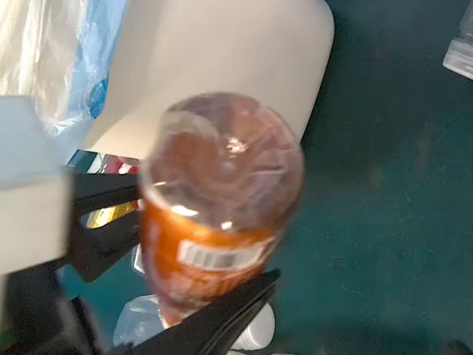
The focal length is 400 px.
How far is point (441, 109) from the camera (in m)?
0.309
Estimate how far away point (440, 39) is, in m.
0.324
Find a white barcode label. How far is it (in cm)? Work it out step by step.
Position in the image: (214, 260)
Edges: (178, 256), (263, 256)
Apparent size = 263 - 178 = 85 px
True size ≈ 3.3 cm
Distance from the camera = focal length · true size / apparent size = 400 · 3.3 / 85 = 15.5 cm
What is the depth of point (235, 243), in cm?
14.6
